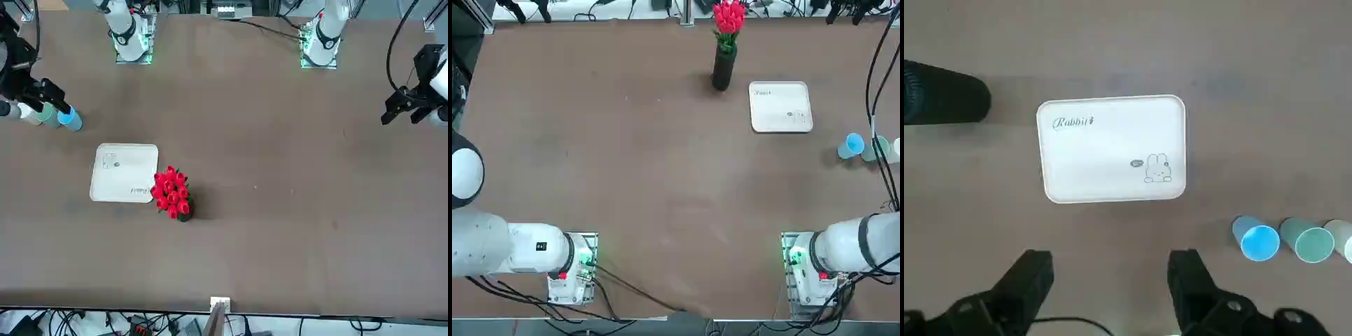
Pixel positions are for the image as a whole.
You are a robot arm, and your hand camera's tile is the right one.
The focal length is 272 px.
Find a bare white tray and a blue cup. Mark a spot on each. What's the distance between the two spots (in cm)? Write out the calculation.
Bare white tray: pixel (1110, 148), depth ≈ 58.0 cm
Blue cup: pixel (1255, 239), depth ≈ 53.6 cm
Offset in the image plane ≈ 34.4 cm
Depth offset = 58.0 - 53.6 = 4.4 cm
Distance = √(offset in the image plane² + depth offset²) = √(34.4² + 4.4²) = 34.7 cm
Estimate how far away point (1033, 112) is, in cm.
56.8
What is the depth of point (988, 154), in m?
0.587
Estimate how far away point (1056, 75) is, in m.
0.553
